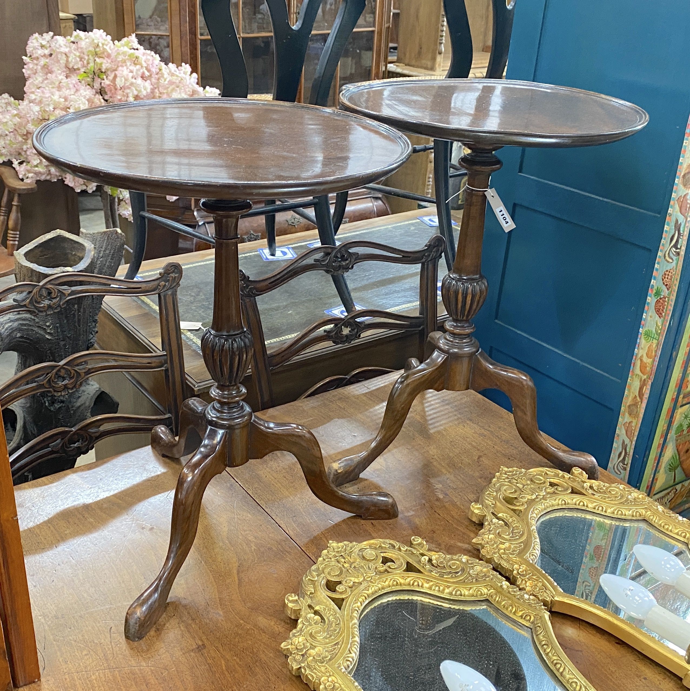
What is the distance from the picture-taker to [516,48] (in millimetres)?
1835

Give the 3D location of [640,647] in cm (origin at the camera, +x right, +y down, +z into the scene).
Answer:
(45, 45, 114)

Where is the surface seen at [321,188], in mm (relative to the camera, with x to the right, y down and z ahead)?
(-29, -194, 933)

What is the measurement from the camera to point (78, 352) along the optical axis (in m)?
1.56

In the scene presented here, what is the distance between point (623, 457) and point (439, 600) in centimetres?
77

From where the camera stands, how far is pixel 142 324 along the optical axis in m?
2.12

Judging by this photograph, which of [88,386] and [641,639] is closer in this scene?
[641,639]

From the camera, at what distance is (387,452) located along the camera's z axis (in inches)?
64.9

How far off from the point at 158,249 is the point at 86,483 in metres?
2.07

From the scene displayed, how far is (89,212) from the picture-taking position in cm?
506

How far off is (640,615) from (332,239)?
4.59 ft

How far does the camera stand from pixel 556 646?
1.11m

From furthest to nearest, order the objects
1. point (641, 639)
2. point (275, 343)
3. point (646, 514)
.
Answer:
point (275, 343)
point (646, 514)
point (641, 639)

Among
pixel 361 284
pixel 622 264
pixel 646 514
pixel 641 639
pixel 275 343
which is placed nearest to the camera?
pixel 641 639

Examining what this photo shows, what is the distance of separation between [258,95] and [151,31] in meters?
0.57

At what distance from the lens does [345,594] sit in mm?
1175

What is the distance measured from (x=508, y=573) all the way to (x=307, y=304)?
1222 millimetres

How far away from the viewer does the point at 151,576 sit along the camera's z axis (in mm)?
1237

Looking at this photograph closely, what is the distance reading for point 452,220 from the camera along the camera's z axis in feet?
10.9

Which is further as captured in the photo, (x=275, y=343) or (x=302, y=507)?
(x=275, y=343)

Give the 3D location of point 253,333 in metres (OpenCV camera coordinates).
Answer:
(-0.19, -0.03, 1.61)

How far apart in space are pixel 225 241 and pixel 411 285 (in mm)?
1404

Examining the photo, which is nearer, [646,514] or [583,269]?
[646,514]
